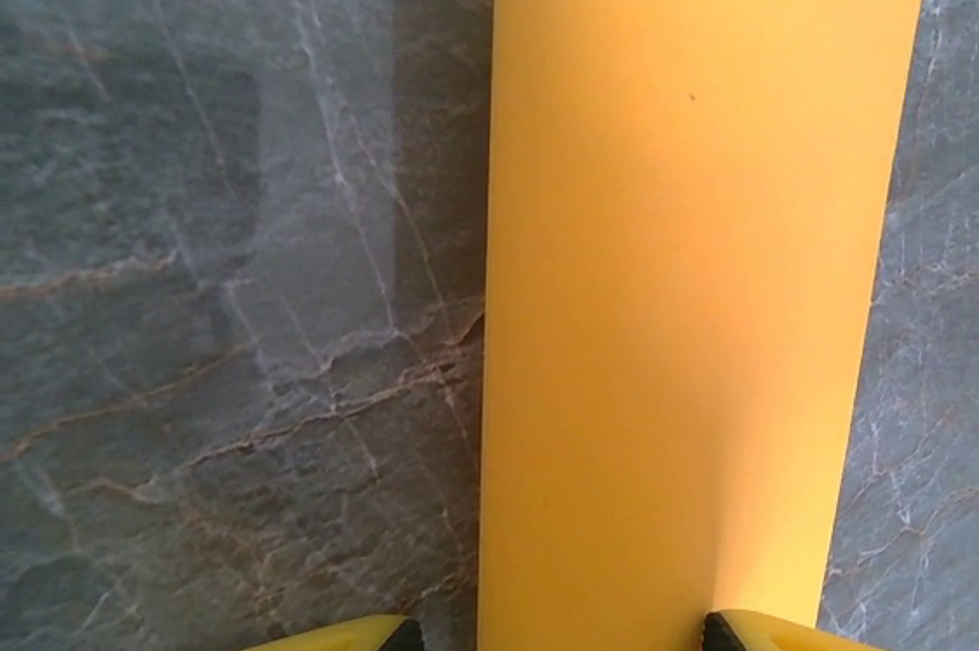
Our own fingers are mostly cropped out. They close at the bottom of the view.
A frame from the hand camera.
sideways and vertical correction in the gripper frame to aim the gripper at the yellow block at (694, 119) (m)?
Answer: Move 0.017 meters to the right and 0.065 meters up.
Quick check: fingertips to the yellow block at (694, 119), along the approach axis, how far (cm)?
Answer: 2.4 centimeters ahead.
